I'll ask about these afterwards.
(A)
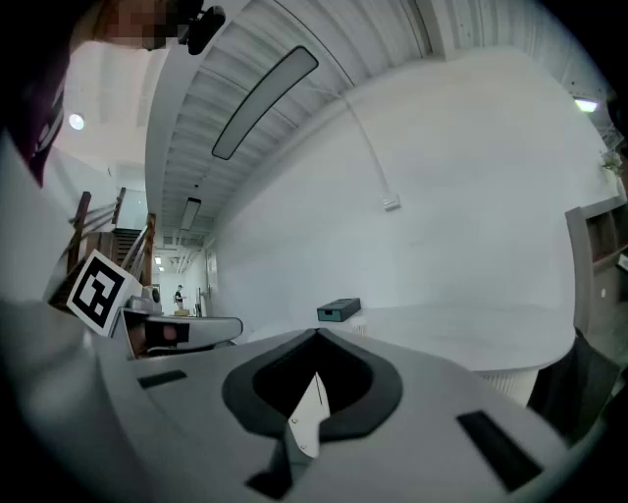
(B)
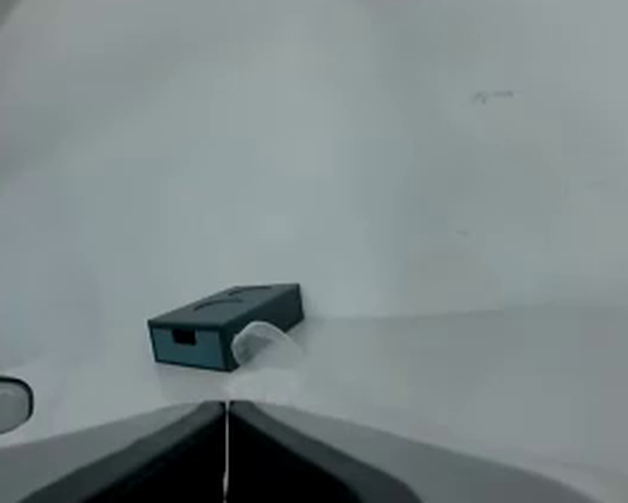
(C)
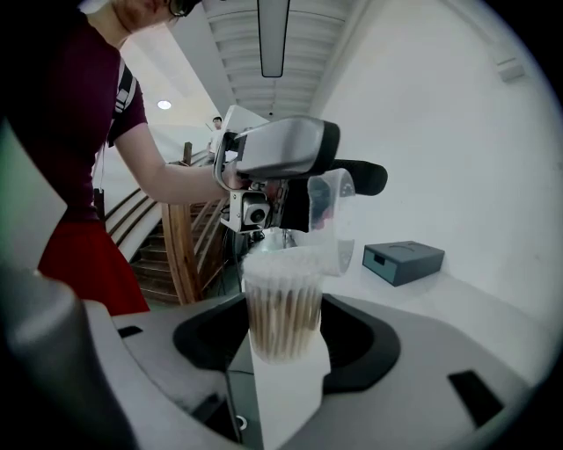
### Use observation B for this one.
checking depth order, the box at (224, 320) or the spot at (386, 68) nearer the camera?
The box at (224, 320).

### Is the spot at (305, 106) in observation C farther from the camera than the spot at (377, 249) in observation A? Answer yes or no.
Yes.

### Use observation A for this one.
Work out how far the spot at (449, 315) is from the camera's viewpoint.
~43.2 centimeters.

